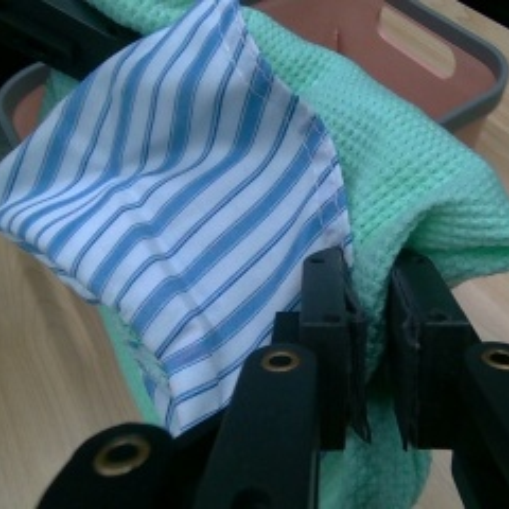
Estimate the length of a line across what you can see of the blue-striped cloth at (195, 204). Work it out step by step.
Physical size ≈ 6.2 cm
Endpoints: (92, 299), (303, 106)
Size in the image = √((303 - 92)² + (299 - 106)²) = 286 px
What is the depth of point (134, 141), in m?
0.11
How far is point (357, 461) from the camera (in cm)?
8.3
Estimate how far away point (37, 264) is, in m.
0.31
